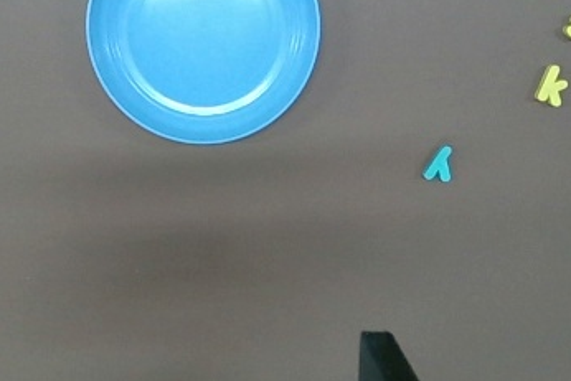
Query: Tell me how the hand must move, in its own frame, to be at the blue plate at (202, 10). Give it in mm. Format: JSON Positive means right and down and forward.
Result: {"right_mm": 0, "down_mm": -109, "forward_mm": 403}
